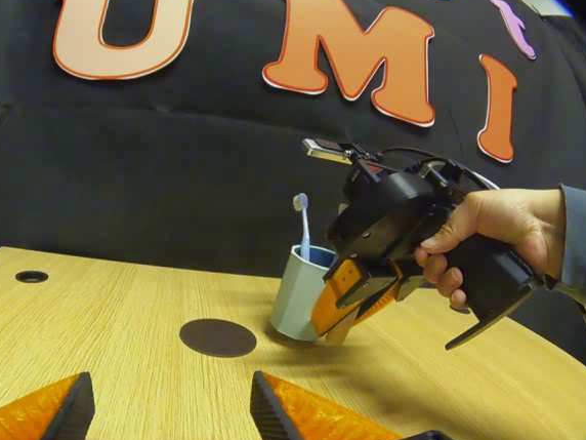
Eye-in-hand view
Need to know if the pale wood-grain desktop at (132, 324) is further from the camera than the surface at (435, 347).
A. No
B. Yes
A
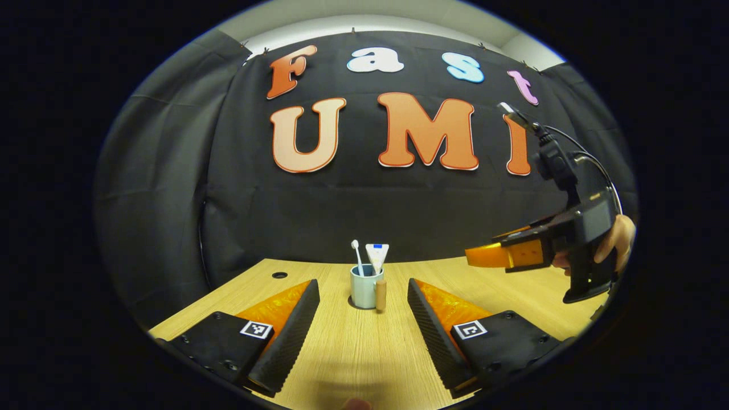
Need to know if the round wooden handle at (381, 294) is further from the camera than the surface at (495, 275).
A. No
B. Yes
A
